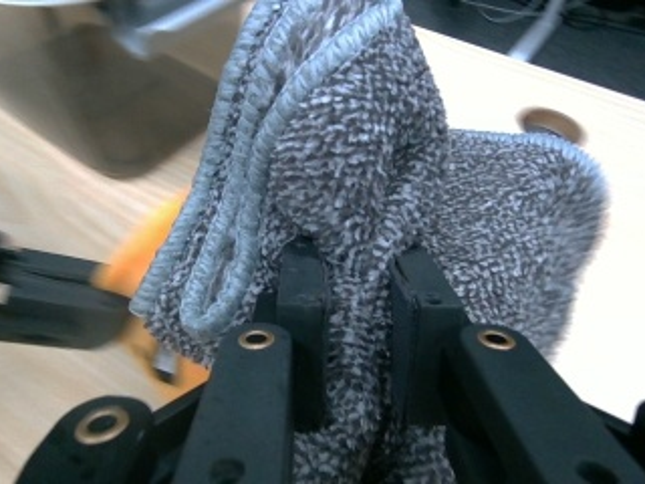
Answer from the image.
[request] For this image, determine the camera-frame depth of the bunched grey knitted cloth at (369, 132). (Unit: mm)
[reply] 87
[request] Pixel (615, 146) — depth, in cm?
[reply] 33.6
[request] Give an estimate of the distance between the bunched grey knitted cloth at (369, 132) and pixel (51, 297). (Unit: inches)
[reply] 4.2
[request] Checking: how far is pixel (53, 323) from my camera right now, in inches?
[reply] 5.2
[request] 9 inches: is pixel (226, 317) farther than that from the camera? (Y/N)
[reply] N
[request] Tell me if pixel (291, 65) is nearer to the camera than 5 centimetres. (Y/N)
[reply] N
